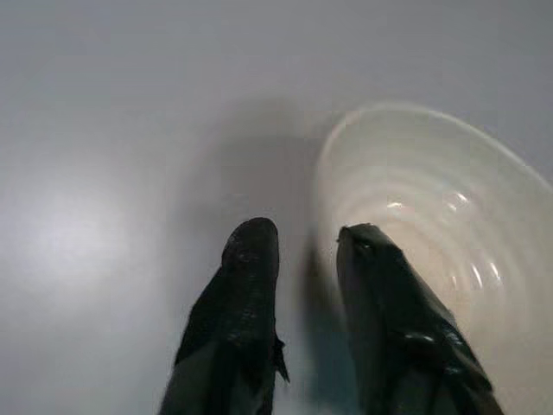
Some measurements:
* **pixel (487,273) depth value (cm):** 18.5
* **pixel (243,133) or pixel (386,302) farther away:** pixel (243,133)
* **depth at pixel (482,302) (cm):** 18.1
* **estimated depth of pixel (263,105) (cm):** 22.5
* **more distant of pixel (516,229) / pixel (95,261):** pixel (516,229)
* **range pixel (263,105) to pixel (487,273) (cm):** 16.1
